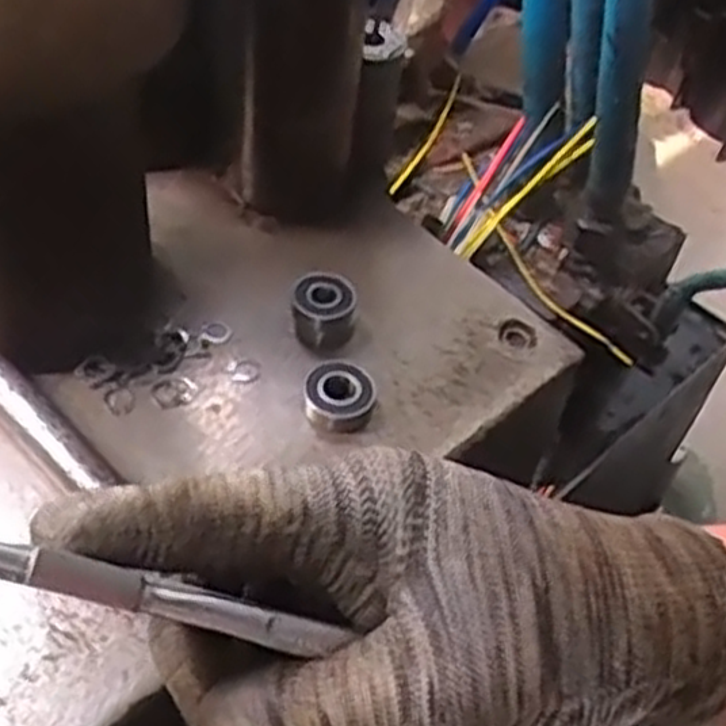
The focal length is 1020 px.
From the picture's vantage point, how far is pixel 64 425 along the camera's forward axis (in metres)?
0.426

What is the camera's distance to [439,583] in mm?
233

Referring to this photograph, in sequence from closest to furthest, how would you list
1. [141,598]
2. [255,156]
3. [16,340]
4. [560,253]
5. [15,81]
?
1. [141,598]
2. [15,81]
3. [16,340]
4. [255,156]
5. [560,253]

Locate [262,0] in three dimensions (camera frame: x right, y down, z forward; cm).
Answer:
(-4.7, -16.9, 47.8)

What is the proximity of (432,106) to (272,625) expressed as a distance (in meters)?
0.627

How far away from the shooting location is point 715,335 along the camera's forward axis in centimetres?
79.9

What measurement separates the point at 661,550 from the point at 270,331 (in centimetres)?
28.0

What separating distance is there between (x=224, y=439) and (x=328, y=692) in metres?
0.233

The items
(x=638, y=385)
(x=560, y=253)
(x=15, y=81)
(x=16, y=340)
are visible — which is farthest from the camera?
(x=638, y=385)

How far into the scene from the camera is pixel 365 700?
227 mm

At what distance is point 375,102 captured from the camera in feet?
1.796

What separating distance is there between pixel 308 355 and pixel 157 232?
0.359 feet

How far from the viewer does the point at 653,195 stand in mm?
1326

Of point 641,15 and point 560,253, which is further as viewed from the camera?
point 560,253

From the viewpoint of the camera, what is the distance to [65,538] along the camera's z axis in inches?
9.03

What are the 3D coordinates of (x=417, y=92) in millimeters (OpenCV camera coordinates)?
(42, -209, 797)

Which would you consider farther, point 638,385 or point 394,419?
point 638,385

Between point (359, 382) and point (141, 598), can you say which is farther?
point (359, 382)

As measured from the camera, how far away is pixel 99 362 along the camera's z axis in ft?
1.532

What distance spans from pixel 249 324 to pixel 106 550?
0.282 metres

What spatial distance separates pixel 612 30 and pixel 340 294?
228 mm

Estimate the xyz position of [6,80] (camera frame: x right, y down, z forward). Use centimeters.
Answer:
(-12.0, -9.4, 34.1)

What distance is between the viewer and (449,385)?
1.599 ft
